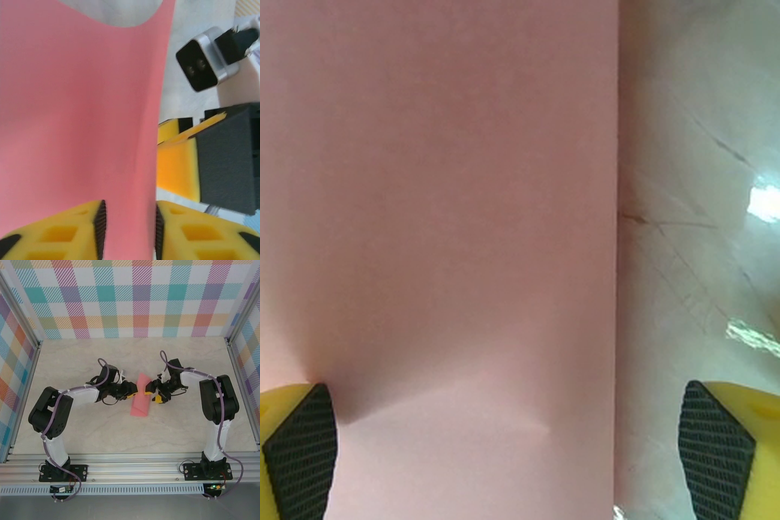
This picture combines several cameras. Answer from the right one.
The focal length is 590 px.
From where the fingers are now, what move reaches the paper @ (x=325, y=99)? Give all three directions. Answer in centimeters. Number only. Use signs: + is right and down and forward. (-2.7, -4.6, 1.7)
